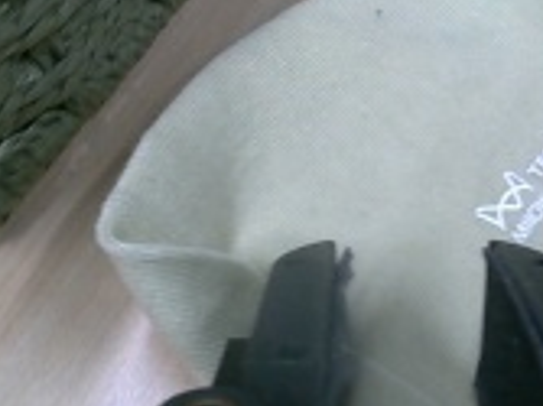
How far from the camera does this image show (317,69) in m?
0.12

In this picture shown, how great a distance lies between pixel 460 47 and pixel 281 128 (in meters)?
0.04

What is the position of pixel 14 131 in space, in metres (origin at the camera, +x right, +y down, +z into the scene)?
(-0.040, -0.011, 0.116)

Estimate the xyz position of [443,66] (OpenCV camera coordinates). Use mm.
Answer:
(32, -25, 129)

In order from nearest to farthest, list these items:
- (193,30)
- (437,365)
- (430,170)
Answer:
1. (437,365)
2. (430,170)
3. (193,30)

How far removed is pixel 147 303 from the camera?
9.7 centimetres

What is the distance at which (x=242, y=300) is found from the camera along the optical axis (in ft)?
0.31

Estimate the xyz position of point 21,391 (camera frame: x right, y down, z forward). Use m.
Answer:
(-0.037, 0.029, 0.108)

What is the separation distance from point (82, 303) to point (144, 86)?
4.5cm

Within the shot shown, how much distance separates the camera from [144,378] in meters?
0.10

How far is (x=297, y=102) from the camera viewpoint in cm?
12.0

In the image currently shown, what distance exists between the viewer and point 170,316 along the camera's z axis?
95mm

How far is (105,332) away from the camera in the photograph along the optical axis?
0.11 m

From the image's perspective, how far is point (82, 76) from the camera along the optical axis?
127mm

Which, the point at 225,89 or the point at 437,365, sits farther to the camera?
the point at 225,89

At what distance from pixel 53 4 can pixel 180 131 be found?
27 mm

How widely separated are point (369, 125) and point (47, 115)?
0.05 metres

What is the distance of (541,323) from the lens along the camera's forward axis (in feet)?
0.24

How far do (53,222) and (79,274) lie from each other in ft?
0.04

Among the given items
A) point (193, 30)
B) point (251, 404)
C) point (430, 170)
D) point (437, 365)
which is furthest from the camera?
point (193, 30)

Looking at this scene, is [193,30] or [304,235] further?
[193,30]

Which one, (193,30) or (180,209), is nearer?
(180,209)

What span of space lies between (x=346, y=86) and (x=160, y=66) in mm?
39
